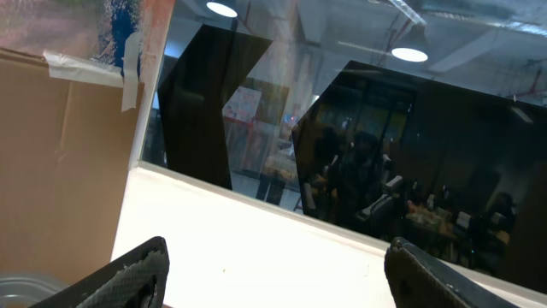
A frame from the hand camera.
The surface at (155,228) has a depth from the camera of 79.4cm.
The surface at (70,48) and the surface at (155,228) are 49.5cm apart.
The surface at (512,185) has a depth from the camera of 66.3cm.
As for the surface at (510,284) and the surface at (8,210), the farther away is the surface at (510,284).
From the camera's viewpoint, the farther of the surface at (70,48) and the surface at (122,162) is the surface at (122,162).
The estimated depth of the surface at (49,54) from the camera is 49.4cm.
Between the surface at (122,162) and the surface at (8,210), the distance is 27.5cm.
The real-world distance between the surface at (512,185) and the surface at (510,284) is approximately 24.7cm.
